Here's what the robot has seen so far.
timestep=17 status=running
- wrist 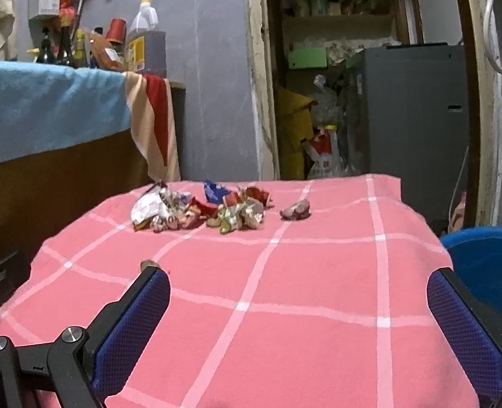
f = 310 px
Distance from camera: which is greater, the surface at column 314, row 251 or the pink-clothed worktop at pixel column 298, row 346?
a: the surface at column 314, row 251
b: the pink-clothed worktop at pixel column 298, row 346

a

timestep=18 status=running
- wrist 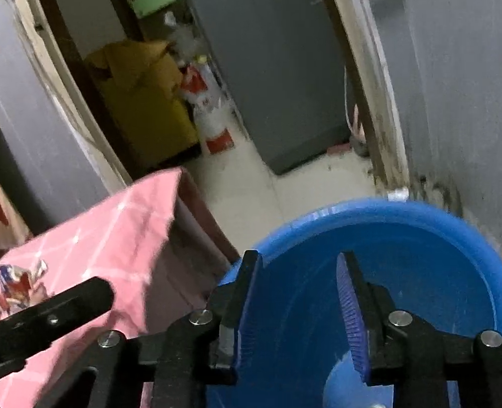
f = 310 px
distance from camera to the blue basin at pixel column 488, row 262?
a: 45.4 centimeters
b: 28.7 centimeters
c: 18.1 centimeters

c

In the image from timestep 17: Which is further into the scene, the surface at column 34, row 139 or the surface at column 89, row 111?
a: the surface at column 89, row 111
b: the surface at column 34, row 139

a

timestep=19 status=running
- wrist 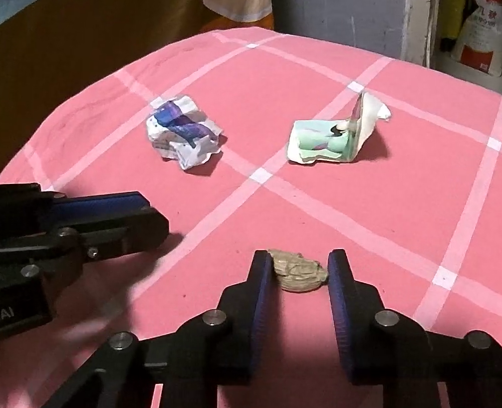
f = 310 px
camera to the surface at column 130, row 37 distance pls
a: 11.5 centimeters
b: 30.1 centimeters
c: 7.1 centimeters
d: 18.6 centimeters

b

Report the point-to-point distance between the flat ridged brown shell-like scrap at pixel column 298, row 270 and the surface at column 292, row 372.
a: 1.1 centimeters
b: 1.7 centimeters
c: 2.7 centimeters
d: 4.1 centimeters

d

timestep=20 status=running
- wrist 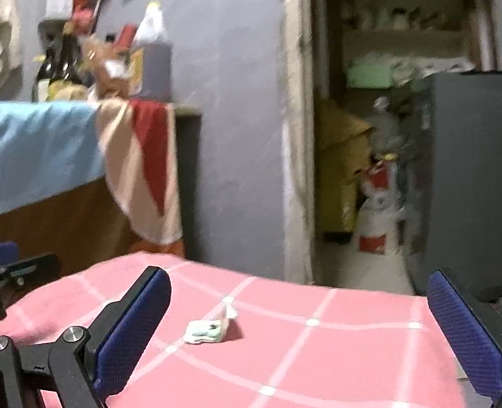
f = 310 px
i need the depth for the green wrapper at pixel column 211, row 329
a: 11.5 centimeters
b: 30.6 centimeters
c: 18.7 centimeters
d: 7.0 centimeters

b

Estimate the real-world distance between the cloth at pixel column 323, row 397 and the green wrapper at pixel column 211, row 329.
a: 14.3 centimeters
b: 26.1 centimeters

a

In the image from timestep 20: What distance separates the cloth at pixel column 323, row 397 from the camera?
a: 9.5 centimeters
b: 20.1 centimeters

b

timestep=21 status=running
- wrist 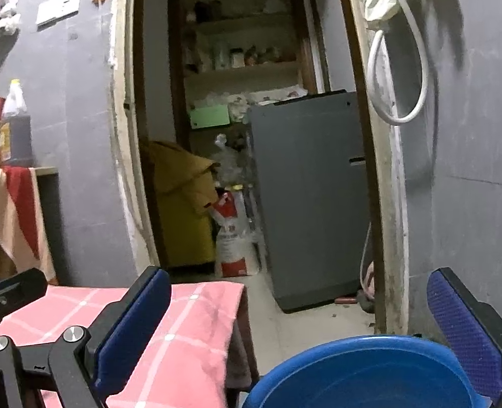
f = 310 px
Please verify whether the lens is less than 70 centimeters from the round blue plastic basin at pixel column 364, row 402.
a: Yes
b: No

a

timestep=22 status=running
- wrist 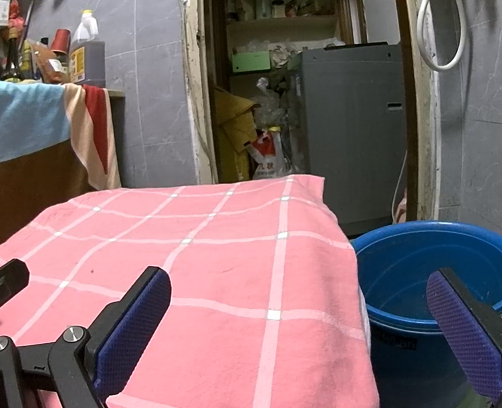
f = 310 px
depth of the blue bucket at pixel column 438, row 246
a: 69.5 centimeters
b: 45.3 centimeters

b

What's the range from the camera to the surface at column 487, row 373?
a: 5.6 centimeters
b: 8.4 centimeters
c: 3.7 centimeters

a

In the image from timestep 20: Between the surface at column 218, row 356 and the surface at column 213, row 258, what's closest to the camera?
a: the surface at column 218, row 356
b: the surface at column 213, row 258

a

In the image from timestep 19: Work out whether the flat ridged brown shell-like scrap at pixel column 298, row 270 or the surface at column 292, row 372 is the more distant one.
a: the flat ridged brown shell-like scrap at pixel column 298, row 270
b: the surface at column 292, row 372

a

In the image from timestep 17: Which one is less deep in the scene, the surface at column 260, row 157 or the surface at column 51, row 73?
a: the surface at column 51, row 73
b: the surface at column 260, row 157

a

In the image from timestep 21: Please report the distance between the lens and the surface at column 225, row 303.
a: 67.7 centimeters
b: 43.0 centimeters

b

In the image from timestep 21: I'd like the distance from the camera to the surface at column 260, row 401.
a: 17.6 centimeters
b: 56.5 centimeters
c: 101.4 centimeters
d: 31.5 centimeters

d

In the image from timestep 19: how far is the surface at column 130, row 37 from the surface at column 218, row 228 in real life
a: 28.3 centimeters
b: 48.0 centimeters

a

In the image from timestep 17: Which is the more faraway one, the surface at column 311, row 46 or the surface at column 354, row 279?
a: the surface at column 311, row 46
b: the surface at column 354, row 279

a

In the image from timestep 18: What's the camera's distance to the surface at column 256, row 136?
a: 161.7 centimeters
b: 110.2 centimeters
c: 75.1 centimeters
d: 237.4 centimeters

b

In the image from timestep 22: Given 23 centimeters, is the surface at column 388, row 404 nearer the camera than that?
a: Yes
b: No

b

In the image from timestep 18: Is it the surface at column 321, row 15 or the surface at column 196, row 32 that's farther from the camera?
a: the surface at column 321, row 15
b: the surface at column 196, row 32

b

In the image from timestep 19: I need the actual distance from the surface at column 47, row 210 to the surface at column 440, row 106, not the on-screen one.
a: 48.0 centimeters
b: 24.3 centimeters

b

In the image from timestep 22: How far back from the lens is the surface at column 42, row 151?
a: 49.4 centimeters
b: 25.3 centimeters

a

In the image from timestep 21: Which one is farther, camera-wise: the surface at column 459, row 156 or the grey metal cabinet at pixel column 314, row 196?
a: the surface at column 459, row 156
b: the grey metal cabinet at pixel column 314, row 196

b

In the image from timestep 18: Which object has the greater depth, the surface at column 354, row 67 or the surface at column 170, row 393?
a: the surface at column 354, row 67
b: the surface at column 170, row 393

a

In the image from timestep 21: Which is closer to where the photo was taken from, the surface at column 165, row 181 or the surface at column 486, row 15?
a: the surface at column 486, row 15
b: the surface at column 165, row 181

a

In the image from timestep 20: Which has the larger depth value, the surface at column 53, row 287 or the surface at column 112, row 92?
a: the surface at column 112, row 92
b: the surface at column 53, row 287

a

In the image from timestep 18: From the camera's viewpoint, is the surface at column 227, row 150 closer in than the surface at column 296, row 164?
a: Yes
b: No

b

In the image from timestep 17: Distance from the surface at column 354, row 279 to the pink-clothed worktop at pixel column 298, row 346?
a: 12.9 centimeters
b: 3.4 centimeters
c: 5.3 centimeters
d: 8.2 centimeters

d

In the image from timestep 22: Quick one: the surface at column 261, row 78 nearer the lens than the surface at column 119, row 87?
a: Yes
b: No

b

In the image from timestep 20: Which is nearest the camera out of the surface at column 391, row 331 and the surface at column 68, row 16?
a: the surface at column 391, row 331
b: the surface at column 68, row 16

a

